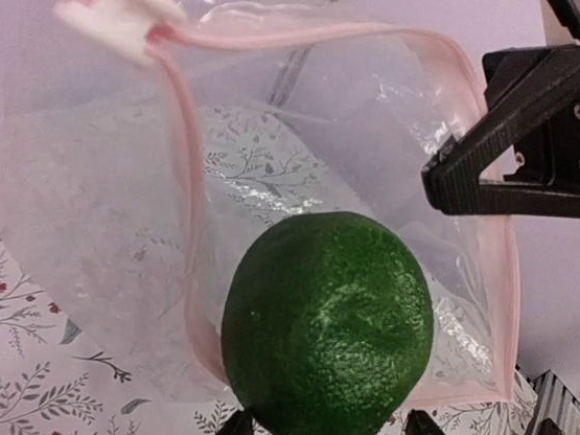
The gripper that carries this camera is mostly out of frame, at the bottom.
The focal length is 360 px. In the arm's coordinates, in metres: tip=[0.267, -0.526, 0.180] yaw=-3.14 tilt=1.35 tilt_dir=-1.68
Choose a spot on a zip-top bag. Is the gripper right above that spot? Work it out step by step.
Zip-top bag: at (103, 209)
Where the gripper would land: (330, 426)
Gap right in the image ≈ -0.172 m
Gap up in the image ≈ 0.226 m
Image right, in the arm's axes = (cos(yaw), sin(yaw)) = (cos(-3.14), sin(-3.14)) = (-1.000, -0.002)
Image up, in the arm's axes = (-sin(yaw), cos(yaw)) = (0.002, -1.000)
Move = gap right · image right + gap up · image up = -0.172 · (-1.000, -0.002) + 0.226 · (0.002, -1.000) = (0.172, -0.226) m
New position = tip + move = (0.267, -0.526) + (0.172, -0.226) = (0.439, -0.752) m
Distance to move = √(0.172² + (-0.226)²) = 0.284 m
Lined up (within 0.02 m)? 0.284 ≥ 0.02, so no
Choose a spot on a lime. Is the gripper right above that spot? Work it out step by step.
Lime: at (327, 335)
Where the gripper would land: (330, 426)
Gap right in the image ≈ -0.015 m
Gap up in the image ≈ 0.011 m
Image right, in the arm's axes = (cos(yaw), sin(yaw)) = (cos(-3.14), sin(-3.14)) = (-1.000, -0.002)
Image up, in the arm's axes = (-sin(yaw), cos(yaw)) = (0.002, -1.000)
Move = gap right · image right + gap up · image up = -0.015 · (-1.000, -0.002) + 0.011 · (0.002, -1.000) = (0.015, -0.011) m
New position = tip + move = (0.267, -0.526) + (0.015, -0.011) = (0.282, -0.537) m
Distance to move = √(0.015² + (-0.011)²) = 0.019 m
Lined up (within 0.02 m)? 0.019 < 0.02, so yes
